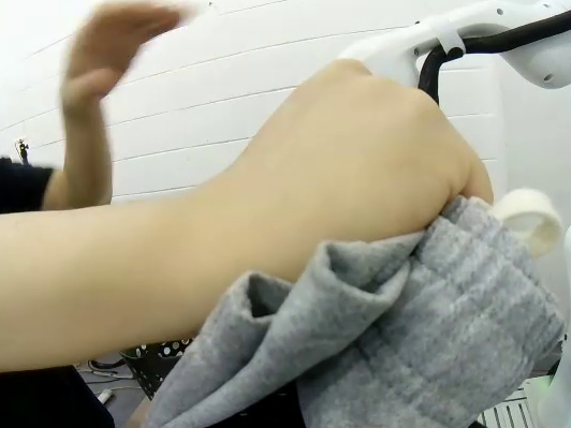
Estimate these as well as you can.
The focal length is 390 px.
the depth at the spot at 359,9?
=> 149.0 cm
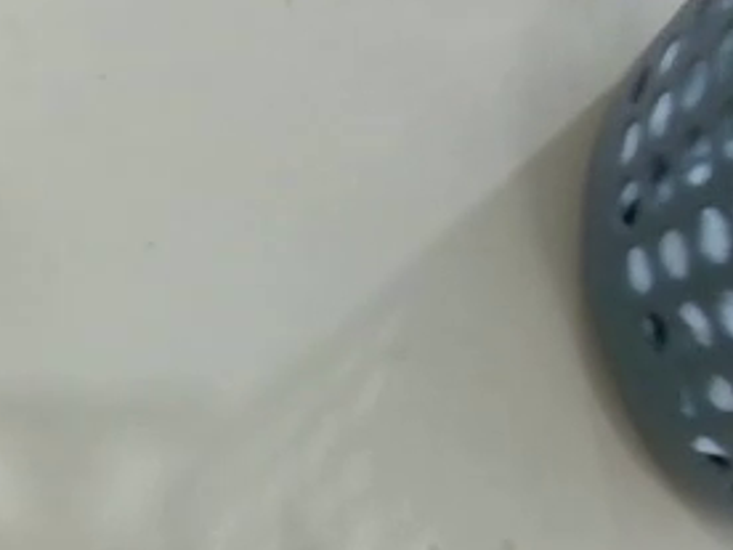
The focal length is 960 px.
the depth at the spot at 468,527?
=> 29.8 cm
